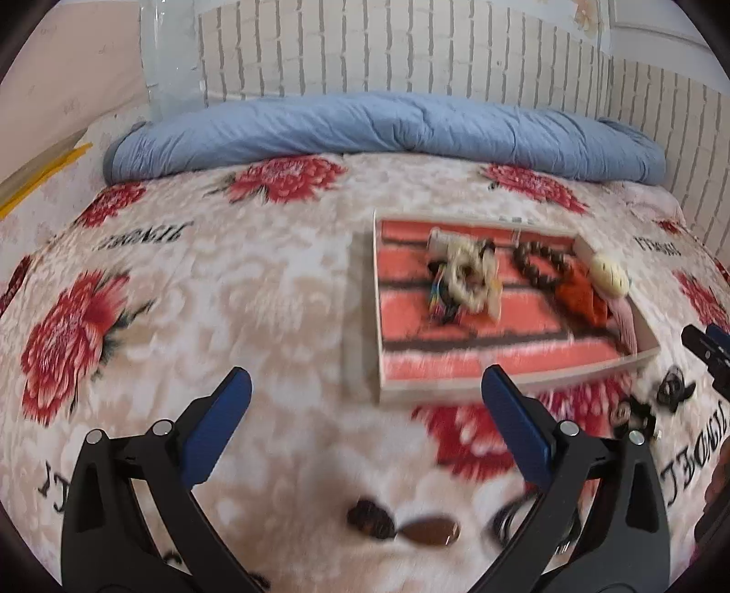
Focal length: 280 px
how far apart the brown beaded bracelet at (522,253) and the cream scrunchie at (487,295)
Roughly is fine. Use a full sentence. The brown beaded bracelet at (522,253) and the cream scrunchie at (487,295) sit about 5 inches from each other.
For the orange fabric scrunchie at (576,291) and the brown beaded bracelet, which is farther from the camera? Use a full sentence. Of the orange fabric scrunchie at (576,291) and the brown beaded bracelet, the one farther from the camera is the brown beaded bracelet.
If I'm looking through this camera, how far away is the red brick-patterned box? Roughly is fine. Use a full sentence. The z-distance from the camera to the red brick-patterned box is 9 inches.
